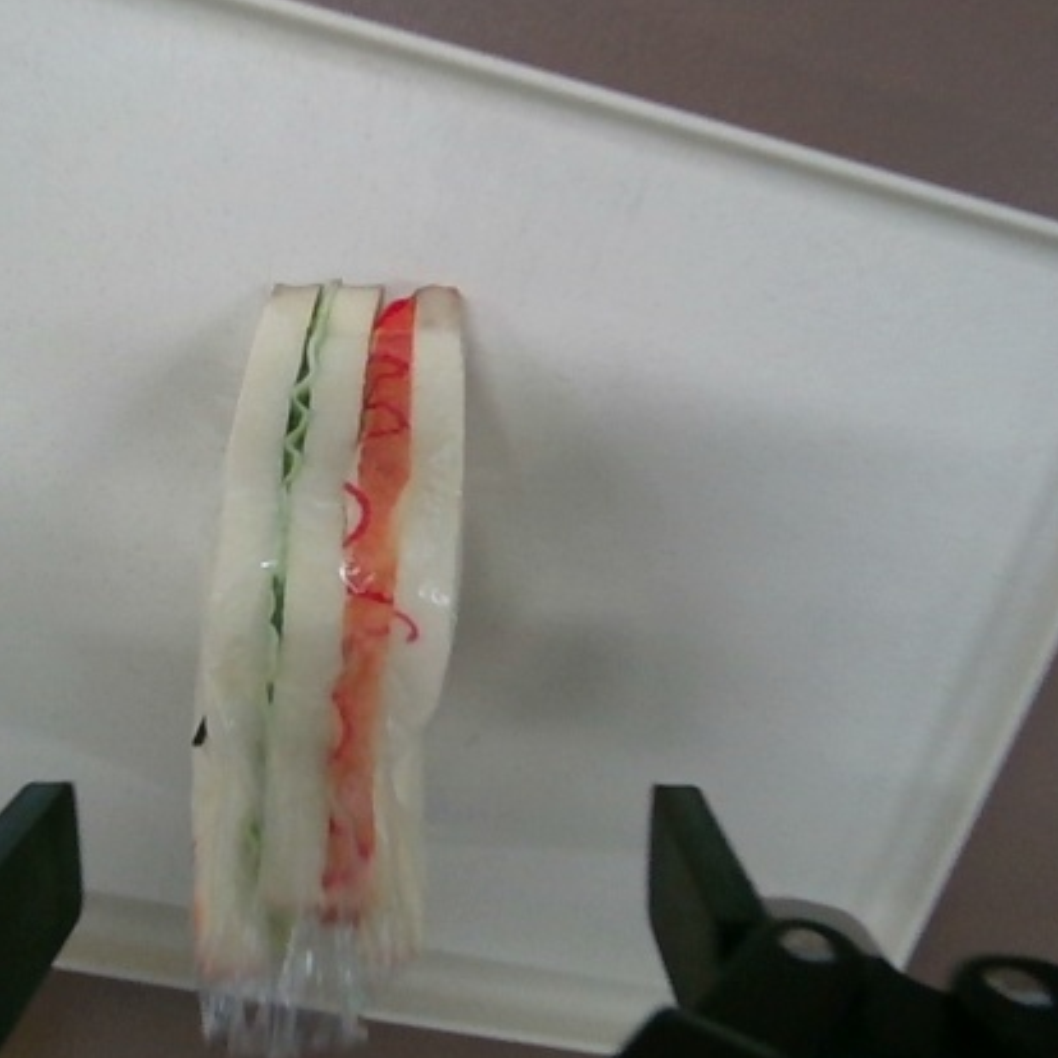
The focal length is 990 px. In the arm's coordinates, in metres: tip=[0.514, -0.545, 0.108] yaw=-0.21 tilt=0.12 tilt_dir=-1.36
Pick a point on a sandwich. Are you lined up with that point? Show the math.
Sandwich: at (341, 652)
Spot straight below the gripper: (375, 722)
Error right in the image ≈ -0.007 m
Error up in the image ≈ 0.013 m
Image right, in the arm's axes = (cos(yaw), sin(yaw)) = (cos(-0.21), sin(-0.21)) = (0.978, -0.208)
Image up, in the arm's axes = (-sin(yaw), cos(yaw)) = (0.208, 0.978)
Move = error right × image right + error up × image up = -0.007 × (0.978, -0.208) + 0.013 × (0.208, 0.978) = (-0.004, 0.014) m
Target = tip + move = (0.514, -0.545) + (-0.004, 0.014) = (0.510, -0.531) m
Distance to move = √((-0.004)² + 0.014²) = 0.015 m
Lined up (within 0.02 m)? 0.015 < 0.02, so yes
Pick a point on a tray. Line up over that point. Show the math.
Tray: at (773, 445)
Spot straight below the gripper: (375, 722)
Error right in the image ≈ 0.102 m
Error up in the image ≈ 0.034 m
Image right, in the arm's axes = (cos(yaw), sin(yaw)) = (cos(-0.21), sin(-0.21)) = (0.978, -0.208)
Image up, in the arm's axes = (-sin(yaw), cos(yaw)) = (0.208, 0.978)
Move = error right × image right + error up × image up = 0.102 × (0.978, -0.208) + 0.034 × (0.208, 0.978) = (0.107, 0.012) m
Target = tip + move = (0.514, -0.545) + (0.107, 0.012) = (0.621, -0.533) m
Distance to move = √(0.107² + 0.012²) = 0.108 m
Already lined up (within 0.02 m)? 0.108 ≥ 0.02, so no
